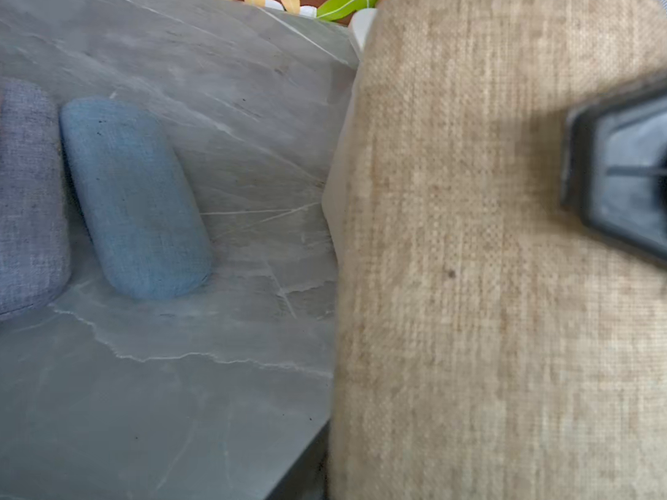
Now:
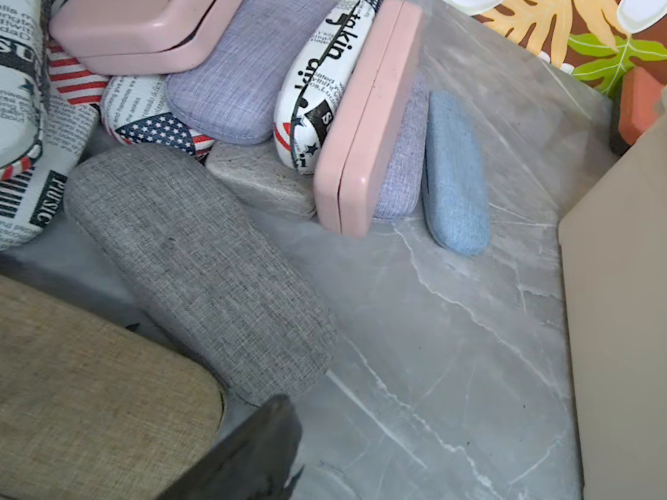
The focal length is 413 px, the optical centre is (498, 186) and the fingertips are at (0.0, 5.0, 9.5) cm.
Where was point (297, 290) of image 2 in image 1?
out of view
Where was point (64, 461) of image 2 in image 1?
out of view
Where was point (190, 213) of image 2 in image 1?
out of view
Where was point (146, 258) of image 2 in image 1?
out of view
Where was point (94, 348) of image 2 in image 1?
out of view
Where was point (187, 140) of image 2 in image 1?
out of view
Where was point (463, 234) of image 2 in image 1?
[160, 275]
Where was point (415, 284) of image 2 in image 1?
[111, 364]
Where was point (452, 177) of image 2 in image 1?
[121, 212]
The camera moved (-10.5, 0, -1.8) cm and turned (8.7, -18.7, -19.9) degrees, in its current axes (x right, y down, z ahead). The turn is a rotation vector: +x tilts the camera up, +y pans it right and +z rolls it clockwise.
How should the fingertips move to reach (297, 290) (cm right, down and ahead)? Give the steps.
In image 1: out of view, so can't triangulate
Estimated depth ≈ 23.1 cm
Right of the camera ≈ -11.3 cm
Down from the camera ≈ 5.5 cm
Offset = (right, down, depth) − fingertips = (-11.3, 5.5, 23.1) − (0.0, 5.0, 9.5) = (-11.3, 0.5, 13.6) cm
Is that point where the fingertips would close? no
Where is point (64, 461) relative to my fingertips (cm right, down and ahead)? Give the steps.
In image 1: out of view, so can't triangulate
Estimated depth ≈ 15.6 cm
Right of the camera ≈ -16.5 cm
Down from the camera ≈ 9.8 cm
Offset = (right, down, depth) − fingertips = (-16.5, 9.8, 15.6) − (0.0, 5.0, 9.5) = (-16.5, 4.8, 6.1) cm
Is that point where the fingertips would close? no
